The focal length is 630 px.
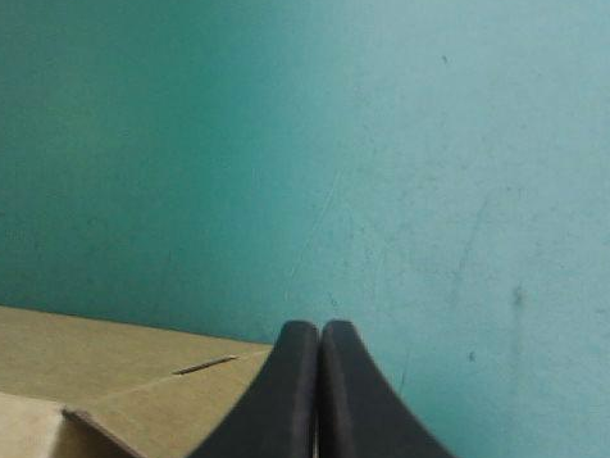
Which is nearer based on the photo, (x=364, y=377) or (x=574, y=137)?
(x=364, y=377)

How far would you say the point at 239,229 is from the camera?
0.367m

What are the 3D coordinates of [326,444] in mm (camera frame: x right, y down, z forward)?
(3, 33, 98)

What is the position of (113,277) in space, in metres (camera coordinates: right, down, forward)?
(-0.112, 0.028, 0.374)

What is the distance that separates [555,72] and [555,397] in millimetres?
176

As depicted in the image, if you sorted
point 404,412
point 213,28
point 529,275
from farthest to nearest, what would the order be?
point 213,28, point 529,275, point 404,412

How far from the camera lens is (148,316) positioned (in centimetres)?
36.4

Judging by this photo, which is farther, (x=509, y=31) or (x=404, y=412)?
(x=509, y=31)

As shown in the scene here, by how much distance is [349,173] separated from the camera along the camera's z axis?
0.362 metres

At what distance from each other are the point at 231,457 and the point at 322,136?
30.8cm

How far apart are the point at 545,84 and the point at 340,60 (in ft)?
0.391

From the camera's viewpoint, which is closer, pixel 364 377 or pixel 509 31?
pixel 364 377

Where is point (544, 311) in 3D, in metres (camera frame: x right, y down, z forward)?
(0.121, 0.041, 0.322)

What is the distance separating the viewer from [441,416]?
0.319 m

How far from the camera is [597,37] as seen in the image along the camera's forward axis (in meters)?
0.355

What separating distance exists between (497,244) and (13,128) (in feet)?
1.029

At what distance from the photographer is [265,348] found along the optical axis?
1.091 feet

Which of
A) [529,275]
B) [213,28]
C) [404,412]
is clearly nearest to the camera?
[404,412]

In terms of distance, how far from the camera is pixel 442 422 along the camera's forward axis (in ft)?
1.043

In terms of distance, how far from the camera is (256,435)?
0.264 ft

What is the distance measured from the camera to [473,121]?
35.6cm

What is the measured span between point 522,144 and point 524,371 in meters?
0.121

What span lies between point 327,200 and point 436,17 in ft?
0.431
